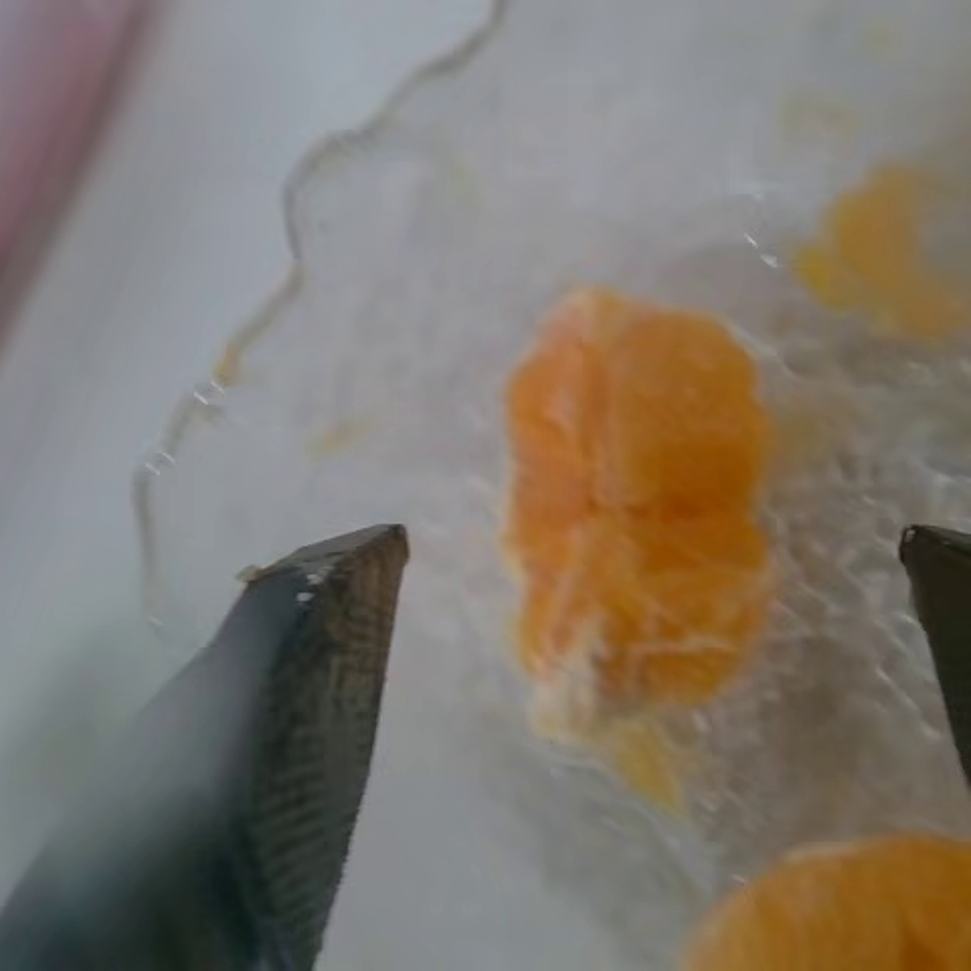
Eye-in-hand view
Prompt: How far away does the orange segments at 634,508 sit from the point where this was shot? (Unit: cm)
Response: 11.0 cm

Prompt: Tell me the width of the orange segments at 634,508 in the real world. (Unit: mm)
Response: 38 mm

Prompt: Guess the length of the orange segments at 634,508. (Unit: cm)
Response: 7.2 cm

